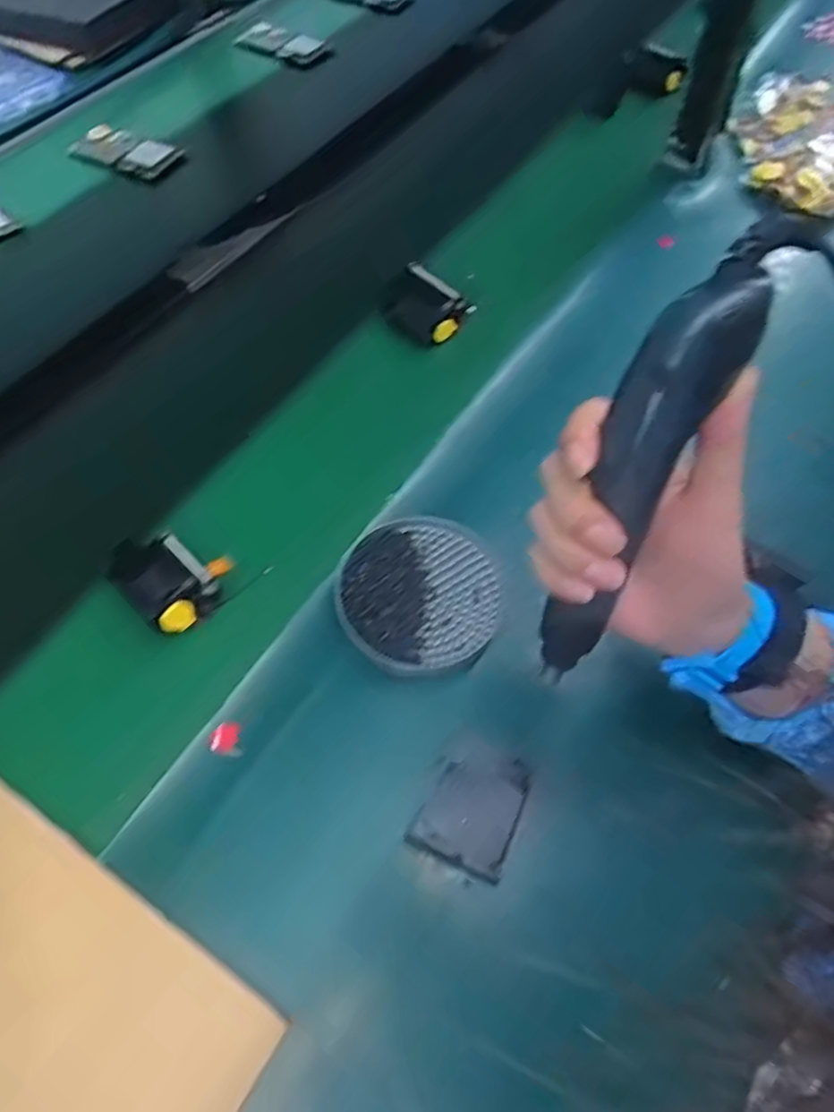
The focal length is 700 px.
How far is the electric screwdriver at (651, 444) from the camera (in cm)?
31.9
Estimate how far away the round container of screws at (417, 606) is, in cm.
48.1
